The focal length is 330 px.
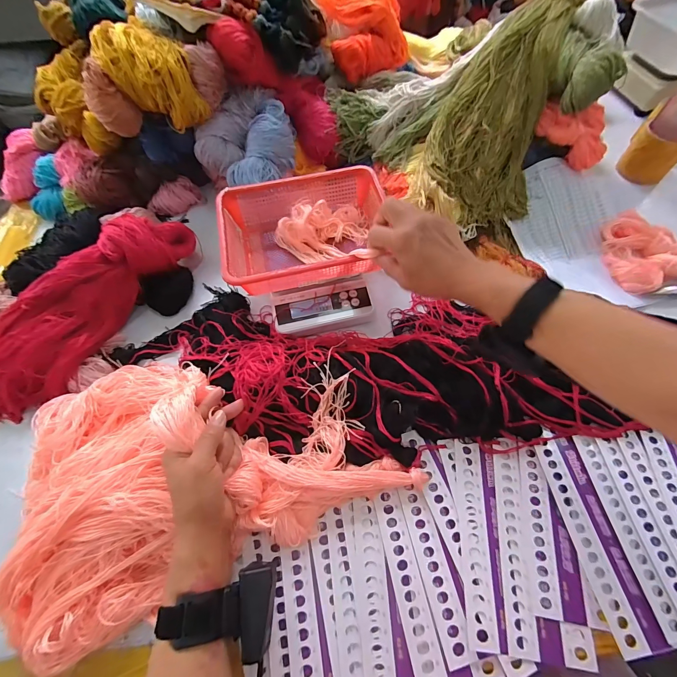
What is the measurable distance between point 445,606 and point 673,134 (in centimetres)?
84.7

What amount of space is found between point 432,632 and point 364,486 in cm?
14.6

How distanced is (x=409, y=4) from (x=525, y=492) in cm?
237.6

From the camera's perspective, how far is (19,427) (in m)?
0.453

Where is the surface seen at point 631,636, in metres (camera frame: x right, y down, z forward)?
(0.286, 0.290, 0.317)

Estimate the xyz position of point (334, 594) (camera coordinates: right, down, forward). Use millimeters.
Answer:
(-5, 267, 339)

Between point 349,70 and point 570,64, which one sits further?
point 349,70

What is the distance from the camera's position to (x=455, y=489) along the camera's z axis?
38.4cm

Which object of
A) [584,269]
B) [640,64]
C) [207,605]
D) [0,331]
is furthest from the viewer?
[640,64]

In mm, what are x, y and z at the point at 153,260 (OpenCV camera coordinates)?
(-281, -118, 496)

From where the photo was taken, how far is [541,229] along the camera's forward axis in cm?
56.9

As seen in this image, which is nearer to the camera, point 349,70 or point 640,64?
point 349,70

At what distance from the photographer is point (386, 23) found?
0.654 metres

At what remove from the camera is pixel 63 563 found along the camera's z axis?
33.1cm

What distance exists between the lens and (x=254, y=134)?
538 mm

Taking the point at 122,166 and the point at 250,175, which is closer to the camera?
the point at 250,175

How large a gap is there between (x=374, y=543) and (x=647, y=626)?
27.4 centimetres

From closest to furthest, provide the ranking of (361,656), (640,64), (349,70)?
(361,656)
(349,70)
(640,64)

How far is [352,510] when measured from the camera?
0.374 m

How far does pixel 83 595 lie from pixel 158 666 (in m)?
0.126

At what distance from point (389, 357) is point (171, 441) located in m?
0.274

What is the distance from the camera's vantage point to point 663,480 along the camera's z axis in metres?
0.383

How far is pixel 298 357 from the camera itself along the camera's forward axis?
42.9 centimetres
